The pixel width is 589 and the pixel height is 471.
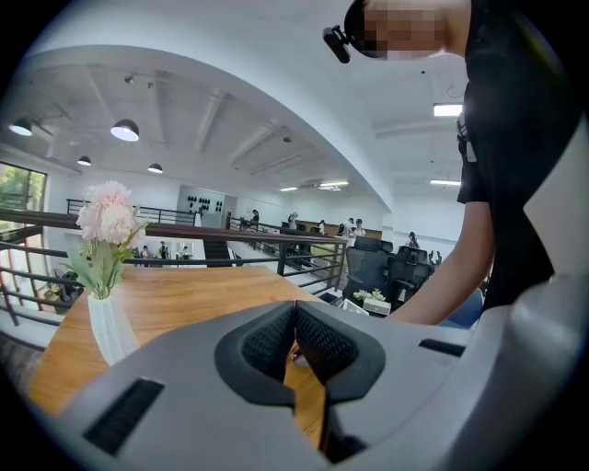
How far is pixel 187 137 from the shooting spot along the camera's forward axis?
3.868 meters

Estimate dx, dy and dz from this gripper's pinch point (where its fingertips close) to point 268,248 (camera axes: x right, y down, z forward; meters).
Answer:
(-0.919, 0.473, 4.751)

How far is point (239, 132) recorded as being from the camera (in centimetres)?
391.9

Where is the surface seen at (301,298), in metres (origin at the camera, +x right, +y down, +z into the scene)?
(0.038, 0.330, 0.672)

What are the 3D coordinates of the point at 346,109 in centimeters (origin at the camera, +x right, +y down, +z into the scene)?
(88.5, -209.8, 180.0)

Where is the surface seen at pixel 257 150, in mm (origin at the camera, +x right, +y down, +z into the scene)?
(-1411, -3223, 4791)

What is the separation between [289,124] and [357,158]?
147.4 cm

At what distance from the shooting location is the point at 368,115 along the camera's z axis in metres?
2.303

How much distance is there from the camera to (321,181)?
5919mm

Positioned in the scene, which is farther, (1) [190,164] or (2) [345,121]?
(1) [190,164]

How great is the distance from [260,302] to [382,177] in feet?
13.823

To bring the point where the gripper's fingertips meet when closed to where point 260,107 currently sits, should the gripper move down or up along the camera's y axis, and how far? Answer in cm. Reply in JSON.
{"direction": "up", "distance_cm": 131.9}

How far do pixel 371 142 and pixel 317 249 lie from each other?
111.54 inches

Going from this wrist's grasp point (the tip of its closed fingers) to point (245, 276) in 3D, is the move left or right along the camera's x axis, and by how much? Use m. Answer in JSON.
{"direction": "left", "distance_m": 0.307}

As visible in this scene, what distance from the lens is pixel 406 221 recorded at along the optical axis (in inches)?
173.94

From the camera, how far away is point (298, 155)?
455.3 centimetres

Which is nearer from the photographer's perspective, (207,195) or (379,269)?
(379,269)

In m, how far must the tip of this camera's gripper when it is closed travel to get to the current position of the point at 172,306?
0.570

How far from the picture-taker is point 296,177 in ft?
20.649

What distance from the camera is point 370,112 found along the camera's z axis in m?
2.215

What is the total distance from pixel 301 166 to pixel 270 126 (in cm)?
223.7

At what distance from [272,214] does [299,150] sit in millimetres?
3102

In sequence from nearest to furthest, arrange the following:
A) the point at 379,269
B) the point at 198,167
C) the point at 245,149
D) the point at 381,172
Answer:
the point at 379,269 → the point at 381,172 → the point at 245,149 → the point at 198,167

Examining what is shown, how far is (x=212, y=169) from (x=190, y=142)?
1.630m

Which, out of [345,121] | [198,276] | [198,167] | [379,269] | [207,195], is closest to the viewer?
[198,276]

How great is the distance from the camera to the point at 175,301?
0.413 m

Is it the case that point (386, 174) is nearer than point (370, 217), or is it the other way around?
point (386, 174)
